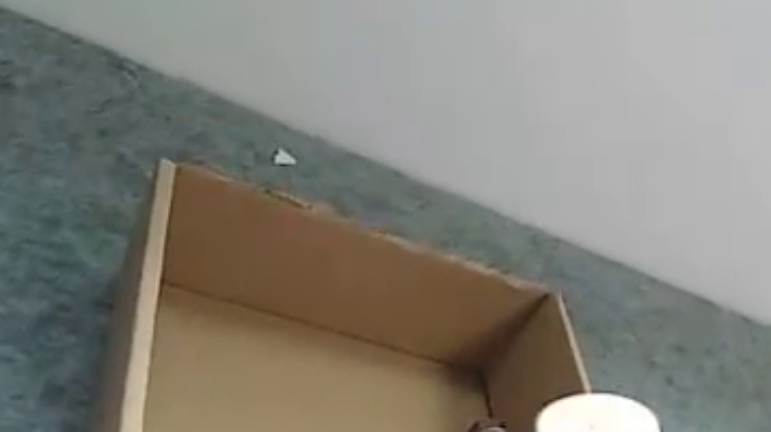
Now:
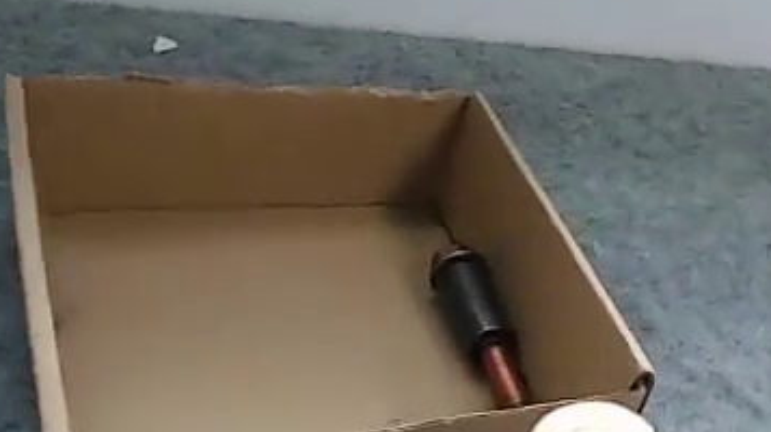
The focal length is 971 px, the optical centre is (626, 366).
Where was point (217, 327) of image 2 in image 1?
[261, 430]
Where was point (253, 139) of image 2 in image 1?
[351, 272]
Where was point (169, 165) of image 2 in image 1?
[268, 271]
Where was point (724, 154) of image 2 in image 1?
[743, 403]
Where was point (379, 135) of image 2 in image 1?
[459, 300]
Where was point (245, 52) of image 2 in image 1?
[355, 187]
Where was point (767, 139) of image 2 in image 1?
out of view
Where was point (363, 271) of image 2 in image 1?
[404, 416]
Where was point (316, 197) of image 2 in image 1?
[382, 336]
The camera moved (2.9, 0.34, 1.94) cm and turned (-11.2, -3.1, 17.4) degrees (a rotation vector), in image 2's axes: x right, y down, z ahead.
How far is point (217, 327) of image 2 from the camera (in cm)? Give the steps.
In image 1: (261, 430)
Lens distortion: small
Corrected for the turn = (261, 430) rotated by (11.2, 3.1, -17.4) degrees = (327, 339)
Parallax in x = 327 - 217 = 110 px
Pixels from centre = 327 - 626 = -299 px
Depth = (focal length · move right - pixels from centre · move ahead) / parallax = (971 · 2.9 - (-299) · 1.94) / 110 = (2815.9 - (-580.06)) / 110 = 3395.96 / 110 = 30.9 cm
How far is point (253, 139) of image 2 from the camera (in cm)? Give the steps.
In image 1: (351, 272)
Lens distortion: small
Corrected for the turn = (351, 272) rotated by (11.2, 3.1, -17.4) degrees = (354, 162)
Parallax in x = 354 - 253 = 101 px
Pixels from centre = 354 - 626 = -272 px
Depth = (focal length · move right - pixels from centre · move ahead) / parallax = (971 · 2.9 - (-272) · 1.94) / 101 = (2815.9 - (-527.68)) / 101 = 3343.58 / 101 = 33.1 cm
